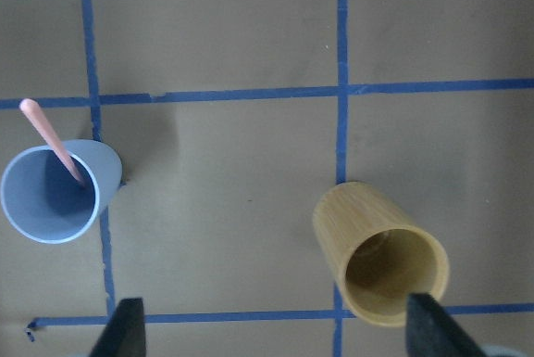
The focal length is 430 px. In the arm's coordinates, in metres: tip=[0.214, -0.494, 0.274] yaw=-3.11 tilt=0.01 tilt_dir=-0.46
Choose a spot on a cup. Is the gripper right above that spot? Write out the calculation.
Cup: pixel (46, 204)
Where the gripper would land: (256, 177)
Error right in the image ~ -0.189 m
Error up in the image ~ -0.011 m
Image right, in the arm's axes = (cos(yaw), sin(yaw)) = (cos(-3.11), sin(-3.11)) = (-1.000, -0.032)
Image up, in the arm's axes = (-sin(yaw), cos(yaw)) = (0.032, -1.000)
Move = error right * image right + error up * image up = -0.189 * (-1.000, -0.032) + (-0.011) * (0.032, -1.000) = (0.189, 0.017) m
Target = tip + move = (0.214, -0.494) + (0.189, 0.017) = (0.403, -0.477) m
Distance to move = sqrt(0.189**2 + 0.017**2) = 0.190 m
Lined up (within 0.02 m)? 0.190 >= 0.02, so no
